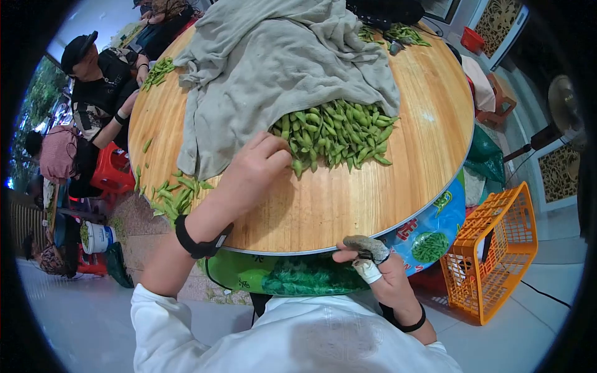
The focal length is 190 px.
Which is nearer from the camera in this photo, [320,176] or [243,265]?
[320,176]

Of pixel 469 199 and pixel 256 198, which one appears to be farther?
pixel 469 199

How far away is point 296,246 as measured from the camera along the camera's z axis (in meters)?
0.301

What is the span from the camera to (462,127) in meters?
0.312

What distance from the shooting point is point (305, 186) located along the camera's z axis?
32.2 cm

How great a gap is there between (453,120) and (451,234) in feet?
0.892

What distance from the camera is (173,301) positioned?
211mm

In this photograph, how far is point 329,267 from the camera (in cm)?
40.9

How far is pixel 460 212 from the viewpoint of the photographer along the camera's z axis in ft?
1.194

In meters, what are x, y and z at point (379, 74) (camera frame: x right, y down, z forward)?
(0.172, -0.241, 0.332)

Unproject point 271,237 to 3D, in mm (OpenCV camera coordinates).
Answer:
(-45, 85, 309)

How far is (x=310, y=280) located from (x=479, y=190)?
0.828 meters

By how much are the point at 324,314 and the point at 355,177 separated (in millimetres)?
234

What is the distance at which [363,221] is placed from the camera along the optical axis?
300mm

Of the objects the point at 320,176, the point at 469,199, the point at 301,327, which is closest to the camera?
the point at 301,327

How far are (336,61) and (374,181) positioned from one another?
0.237 metres

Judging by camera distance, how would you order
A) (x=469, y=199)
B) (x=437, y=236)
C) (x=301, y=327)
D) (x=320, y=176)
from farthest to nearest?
(x=469, y=199) > (x=437, y=236) > (x=320, y=176) > (x=301, y=327)

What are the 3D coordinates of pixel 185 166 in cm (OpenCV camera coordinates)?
(-23.6, -4.4, 34.8)

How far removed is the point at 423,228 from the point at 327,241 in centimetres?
27.2

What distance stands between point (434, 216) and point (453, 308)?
1.406 feet

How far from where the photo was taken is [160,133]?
0.392 m

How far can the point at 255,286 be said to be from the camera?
339 mm
